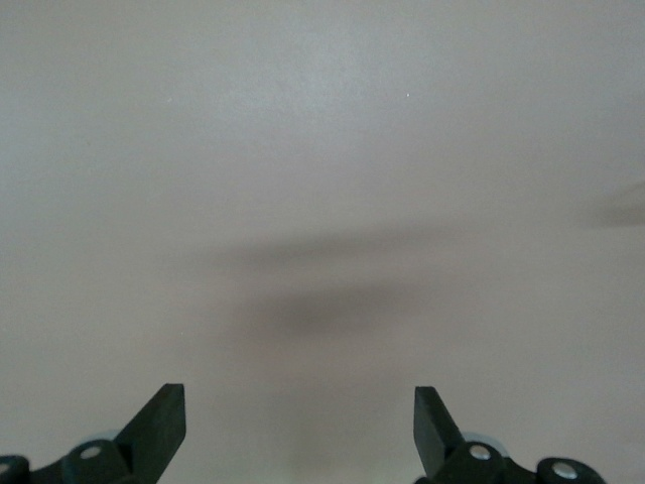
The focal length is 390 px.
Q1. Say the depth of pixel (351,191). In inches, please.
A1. 18.5 inches

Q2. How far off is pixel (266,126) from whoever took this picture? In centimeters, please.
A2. 45.1 centimeters

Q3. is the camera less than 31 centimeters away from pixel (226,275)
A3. no

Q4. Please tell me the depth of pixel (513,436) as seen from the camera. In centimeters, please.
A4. 56.2 centimeters

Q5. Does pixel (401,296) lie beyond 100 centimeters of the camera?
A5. no

